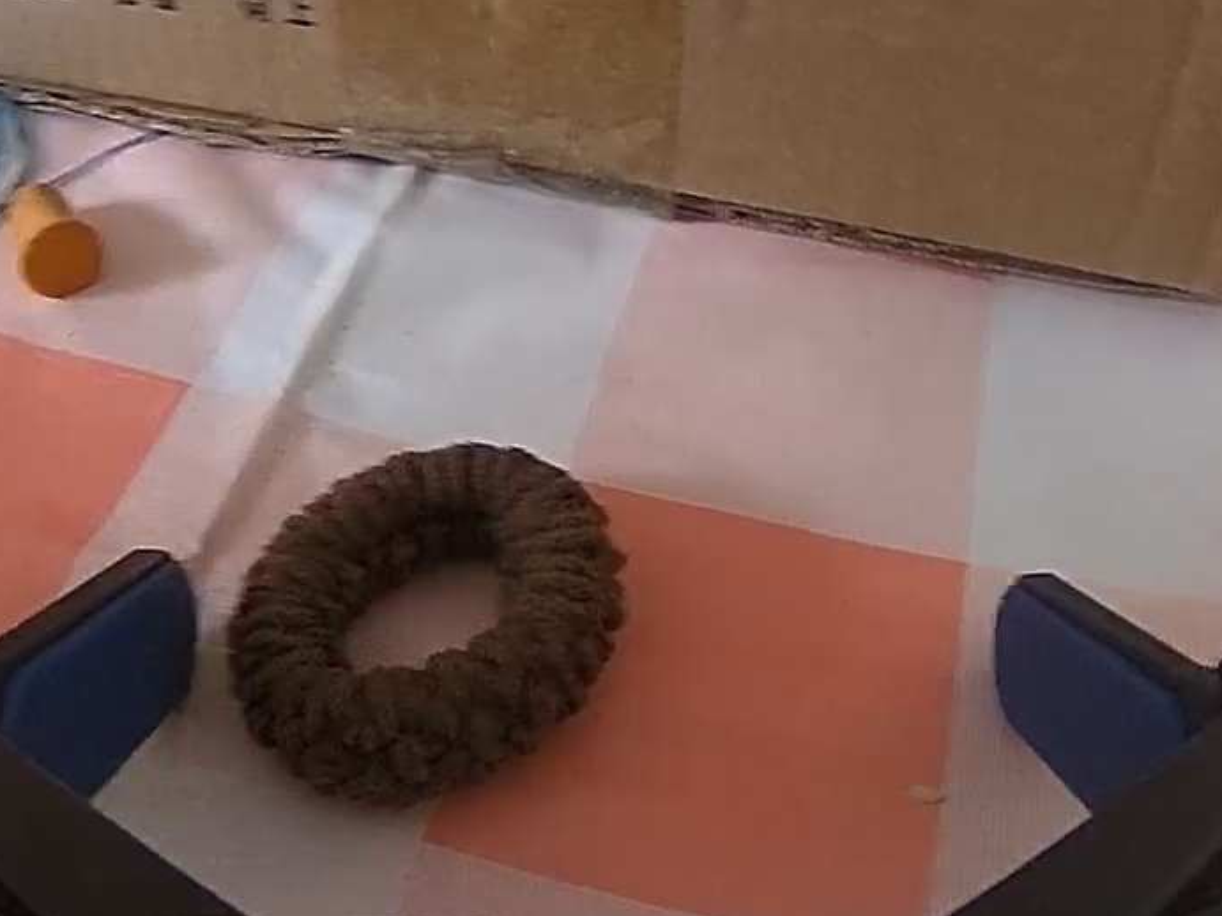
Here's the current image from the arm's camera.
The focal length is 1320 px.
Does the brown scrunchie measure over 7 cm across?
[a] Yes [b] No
b
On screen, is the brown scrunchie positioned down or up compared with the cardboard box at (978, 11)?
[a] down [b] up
a
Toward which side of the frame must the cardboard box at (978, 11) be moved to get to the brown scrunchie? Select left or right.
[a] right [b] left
b
